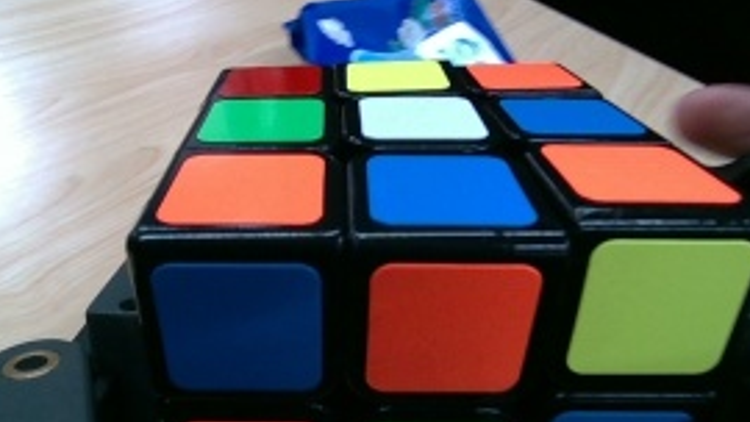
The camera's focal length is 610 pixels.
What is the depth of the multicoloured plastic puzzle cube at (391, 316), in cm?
6.3
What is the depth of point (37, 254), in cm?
24.1
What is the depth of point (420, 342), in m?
0.063
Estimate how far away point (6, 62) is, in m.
0.330
